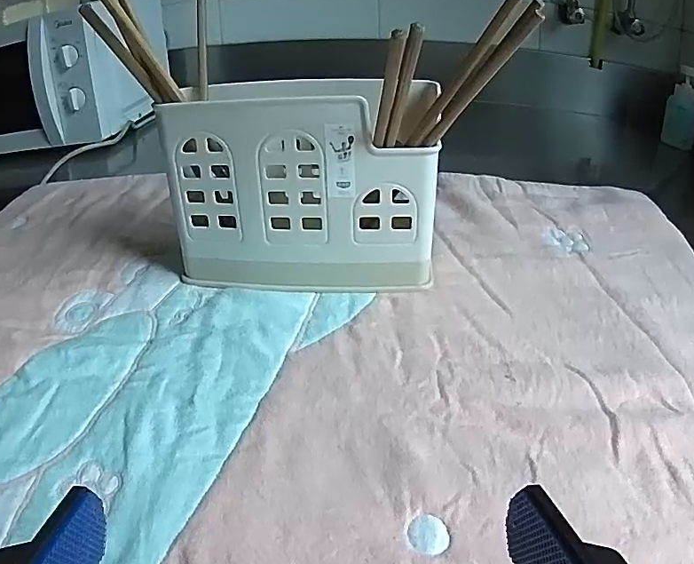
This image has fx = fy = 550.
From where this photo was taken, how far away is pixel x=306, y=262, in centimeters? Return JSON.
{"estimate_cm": 39.4}
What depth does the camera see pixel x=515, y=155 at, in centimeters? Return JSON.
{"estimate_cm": 74.3}
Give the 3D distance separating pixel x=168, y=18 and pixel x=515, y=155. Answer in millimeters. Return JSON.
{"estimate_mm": 794}
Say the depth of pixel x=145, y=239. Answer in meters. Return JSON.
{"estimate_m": 0.487}
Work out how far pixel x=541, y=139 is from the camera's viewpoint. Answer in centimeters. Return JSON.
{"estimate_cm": 83.3}
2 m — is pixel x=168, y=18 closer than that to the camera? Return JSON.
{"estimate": true}
